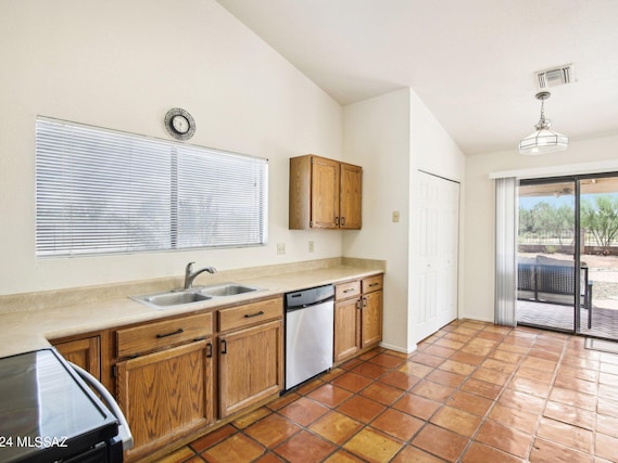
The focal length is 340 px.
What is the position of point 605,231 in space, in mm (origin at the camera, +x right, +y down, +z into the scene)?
(3674, 0, 4038)

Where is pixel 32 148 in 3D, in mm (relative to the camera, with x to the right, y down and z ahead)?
(-1676, -507, 2099)

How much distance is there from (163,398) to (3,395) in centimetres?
119

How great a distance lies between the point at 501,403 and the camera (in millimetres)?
2639

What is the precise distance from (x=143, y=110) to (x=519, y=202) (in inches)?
185

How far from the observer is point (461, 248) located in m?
5.06

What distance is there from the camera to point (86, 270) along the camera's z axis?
90.1 inches

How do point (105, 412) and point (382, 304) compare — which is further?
point (382, 304)

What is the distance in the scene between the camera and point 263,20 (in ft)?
10.1

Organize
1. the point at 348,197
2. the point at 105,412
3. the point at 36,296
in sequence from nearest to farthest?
the point at 105,412 → the point at 36,296 → the point at 348,197

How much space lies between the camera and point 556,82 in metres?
3.06

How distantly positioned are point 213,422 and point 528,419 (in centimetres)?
227

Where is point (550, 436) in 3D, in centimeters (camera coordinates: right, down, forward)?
(164, 139, 223)

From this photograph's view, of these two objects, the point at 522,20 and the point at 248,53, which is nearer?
the point at 522,20

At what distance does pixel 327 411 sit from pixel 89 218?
7.24 ft

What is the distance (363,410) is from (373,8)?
10.3ft

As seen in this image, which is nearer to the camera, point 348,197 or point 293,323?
point 293,323

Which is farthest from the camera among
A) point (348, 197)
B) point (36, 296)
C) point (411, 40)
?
point (348, 197)

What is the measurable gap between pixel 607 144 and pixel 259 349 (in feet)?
15.4

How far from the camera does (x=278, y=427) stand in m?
2.38

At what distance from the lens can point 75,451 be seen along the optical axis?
777 mm

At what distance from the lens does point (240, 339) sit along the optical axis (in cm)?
244

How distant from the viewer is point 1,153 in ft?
6.57
